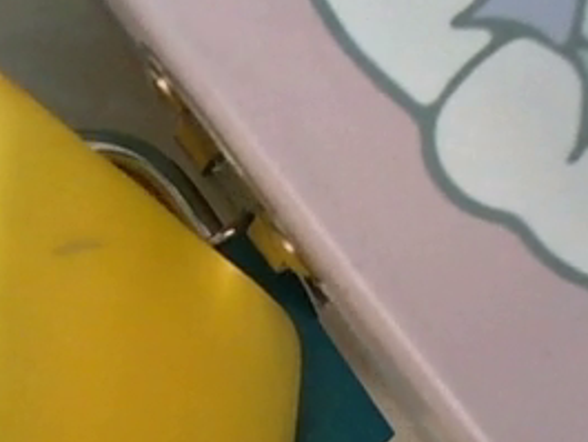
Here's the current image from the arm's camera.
**Question:** does pixel (458, 83) sit further than 0.02 meters away from the lens
(1) Yes
(2) No
**Answer:** 1

**Question:** Pixel (396, 440) — depth?
(1) 0.482 meters
(2) 0.243 meters
(3) 0.062 meters
(4) 0.123 meters
**Answer:** 4

**Question:** Camera-to-pixel (571, 358) range?
(1) 0.240 meters
(2) 0.087 meters
(3) 0.144 meters
(4) 0.052 meters
**Answer:** 4

**Question:** Check whether the distance from the camera to pixel (475, 407) exceeds 0.03 meters.
(1) No
(2) Yes
**Answer:** 2

**Question:** how far away is pixel (271, 372) from the camera in this shot
(1) 0.077 meters
(2) 0.156 meters
**Answer:** 1

**Question:** Give me the range from the camera to pixel (183, 420).
(1) 0.213 meters
(2) 0.064 meters
(3) 0.096 meters
(4) 0.143 meters
**Answer:** 2

**Question:** How far is pixel (491, 245) from where the picture was taken?
(1) 0.032 meters
(2) 0.019 meters
(3) 0.011 meters
(4) 0.054 meters
**Answer:** 4

